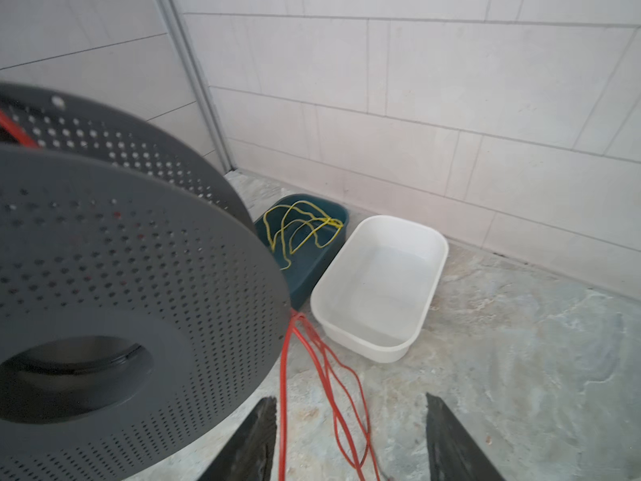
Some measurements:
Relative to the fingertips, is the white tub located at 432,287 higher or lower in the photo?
Higher

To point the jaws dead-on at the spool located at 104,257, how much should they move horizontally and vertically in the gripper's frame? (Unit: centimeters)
Left by 8.6cm, then up by 4.5cm

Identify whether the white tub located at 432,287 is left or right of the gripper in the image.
Right

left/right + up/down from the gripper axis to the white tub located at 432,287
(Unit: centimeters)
Right by 12.6cm, then down by 12.6cm

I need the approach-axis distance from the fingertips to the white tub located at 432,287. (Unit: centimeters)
27.3cm

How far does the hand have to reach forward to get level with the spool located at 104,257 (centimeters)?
2.6cm

